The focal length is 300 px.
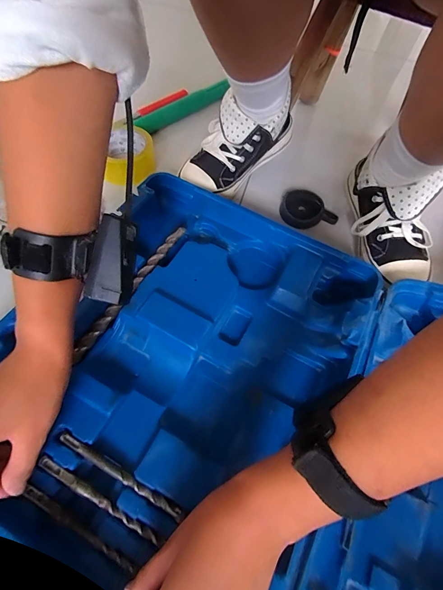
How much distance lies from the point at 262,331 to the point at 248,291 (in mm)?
58

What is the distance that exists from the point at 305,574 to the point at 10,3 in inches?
16.43

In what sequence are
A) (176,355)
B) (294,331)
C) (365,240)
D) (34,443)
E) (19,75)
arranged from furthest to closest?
(365,240) → (294,331) → (176,355) → (34,443) → (19,75)

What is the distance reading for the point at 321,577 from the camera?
235 millimetres

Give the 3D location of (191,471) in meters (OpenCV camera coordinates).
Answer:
(-0.030, 0.176, 0.299)

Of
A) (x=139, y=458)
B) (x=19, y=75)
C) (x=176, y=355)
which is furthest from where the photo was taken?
(x=176, y=355)

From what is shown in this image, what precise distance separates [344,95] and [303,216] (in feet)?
1.18

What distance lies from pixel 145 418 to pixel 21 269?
0.644 feet

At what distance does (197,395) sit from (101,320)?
0.14 meters

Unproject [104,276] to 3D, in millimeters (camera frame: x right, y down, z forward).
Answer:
(-93, -14, 238)

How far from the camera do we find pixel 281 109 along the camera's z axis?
0.42 meters

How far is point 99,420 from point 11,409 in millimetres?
92

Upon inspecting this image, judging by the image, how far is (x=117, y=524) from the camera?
26.6 centimetres

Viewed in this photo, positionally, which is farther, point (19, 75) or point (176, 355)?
point (176, 355)

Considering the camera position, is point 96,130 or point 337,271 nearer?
point 96,130

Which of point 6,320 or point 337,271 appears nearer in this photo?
point 6,320

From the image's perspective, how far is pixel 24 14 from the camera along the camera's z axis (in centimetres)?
15.6

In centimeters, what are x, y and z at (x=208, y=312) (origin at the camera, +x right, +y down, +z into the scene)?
(-1.6, 2.1, 36.9)

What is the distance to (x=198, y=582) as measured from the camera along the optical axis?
19.3cm

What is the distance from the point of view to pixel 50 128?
200 millimetres

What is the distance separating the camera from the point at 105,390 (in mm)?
318

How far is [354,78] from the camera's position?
630 millimetres

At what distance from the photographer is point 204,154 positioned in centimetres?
48.6
